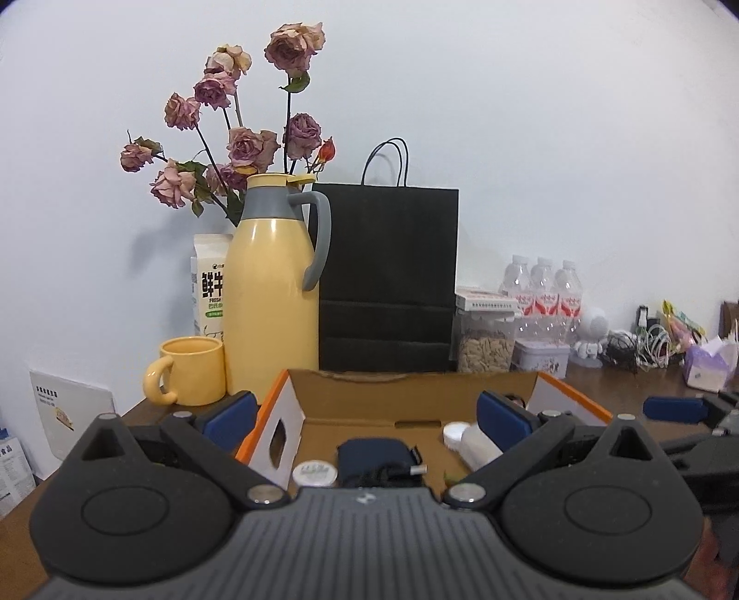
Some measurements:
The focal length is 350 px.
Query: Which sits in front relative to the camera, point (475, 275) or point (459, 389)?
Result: point (459, 389)
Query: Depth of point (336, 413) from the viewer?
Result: 404 mm
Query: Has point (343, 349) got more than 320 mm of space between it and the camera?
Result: yep
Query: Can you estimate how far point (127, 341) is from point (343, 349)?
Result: 556 mm
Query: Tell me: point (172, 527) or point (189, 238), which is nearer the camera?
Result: point (172, 527)
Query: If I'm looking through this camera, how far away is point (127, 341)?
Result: 696 mm
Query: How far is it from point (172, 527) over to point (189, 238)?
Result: 735 mm
